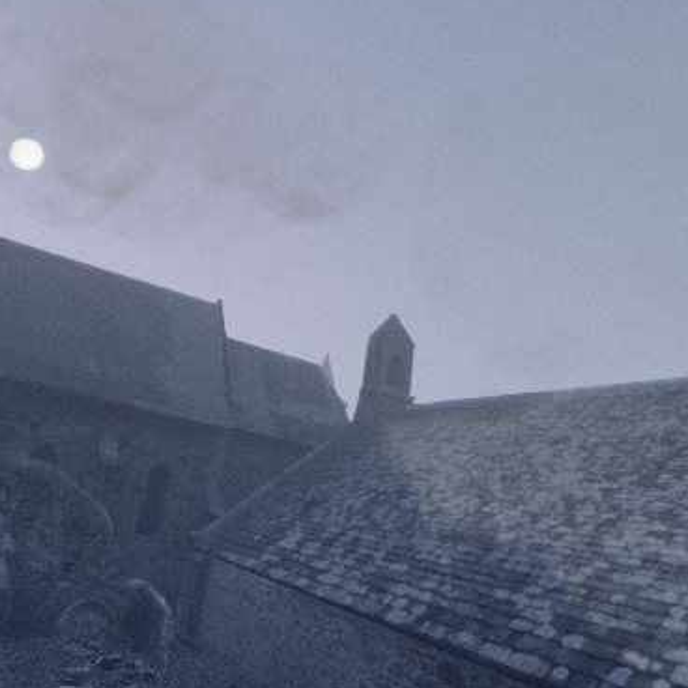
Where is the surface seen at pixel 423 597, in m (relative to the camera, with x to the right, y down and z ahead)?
(1.47, 4.91, 12.63)

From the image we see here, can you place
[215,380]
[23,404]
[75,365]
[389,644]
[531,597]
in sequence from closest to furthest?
[531,597] → [389,644] → [23,404] → [75,365] → [215,380]

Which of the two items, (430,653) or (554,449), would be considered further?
(554,449)

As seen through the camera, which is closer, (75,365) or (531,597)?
(531,597)

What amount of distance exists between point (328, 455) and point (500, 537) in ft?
35.9

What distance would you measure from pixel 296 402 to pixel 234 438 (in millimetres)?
4243

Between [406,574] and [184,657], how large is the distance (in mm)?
7372

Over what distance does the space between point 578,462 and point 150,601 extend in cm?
1187

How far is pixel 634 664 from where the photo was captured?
29.8 feet

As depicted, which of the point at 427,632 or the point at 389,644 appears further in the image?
the point at 389,644

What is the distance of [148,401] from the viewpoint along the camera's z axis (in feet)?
74.1

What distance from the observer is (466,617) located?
11.5 metres

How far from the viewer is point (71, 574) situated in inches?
642

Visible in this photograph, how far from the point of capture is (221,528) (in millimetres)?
21608

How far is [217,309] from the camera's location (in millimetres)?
29147

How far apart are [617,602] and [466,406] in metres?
11.3

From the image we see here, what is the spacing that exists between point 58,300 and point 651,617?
72.7ft

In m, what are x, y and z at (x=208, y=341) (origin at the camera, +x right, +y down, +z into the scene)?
(-6.31, -0.17, 27.09)

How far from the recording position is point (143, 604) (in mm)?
17060

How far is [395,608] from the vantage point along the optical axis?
12696 millimetres

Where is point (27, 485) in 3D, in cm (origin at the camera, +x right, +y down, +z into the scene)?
(-869, 383, 1604)

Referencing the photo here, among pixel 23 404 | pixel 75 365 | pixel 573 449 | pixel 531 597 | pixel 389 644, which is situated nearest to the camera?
pixel 531 597

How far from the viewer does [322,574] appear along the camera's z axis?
15329mm
